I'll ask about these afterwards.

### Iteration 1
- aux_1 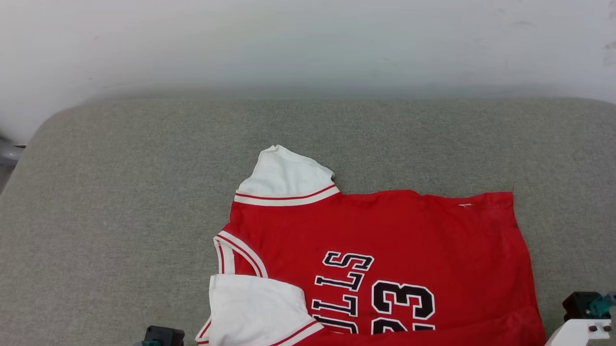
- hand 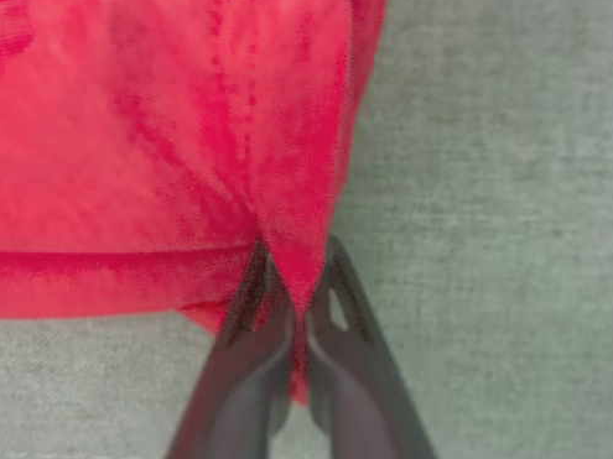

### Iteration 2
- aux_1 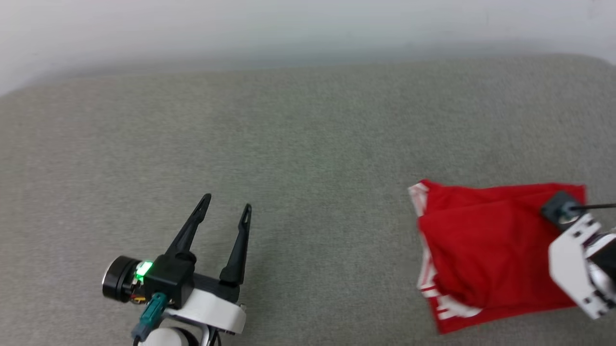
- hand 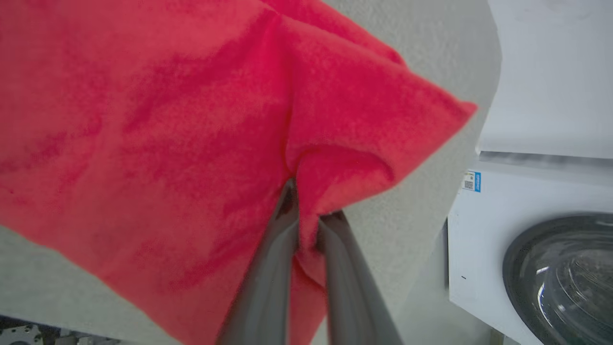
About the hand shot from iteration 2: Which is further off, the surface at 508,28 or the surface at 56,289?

It would be the surface at 508,28.

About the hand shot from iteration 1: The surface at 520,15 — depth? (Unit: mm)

Close to 90 millimeters.

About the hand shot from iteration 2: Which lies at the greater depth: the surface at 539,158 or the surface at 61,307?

Probably the surface at 539,158.

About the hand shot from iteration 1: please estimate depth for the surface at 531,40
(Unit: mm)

I'd say 91 millimeters.

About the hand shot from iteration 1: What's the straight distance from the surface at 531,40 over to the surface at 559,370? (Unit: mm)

Straight line: 58 millimeters.

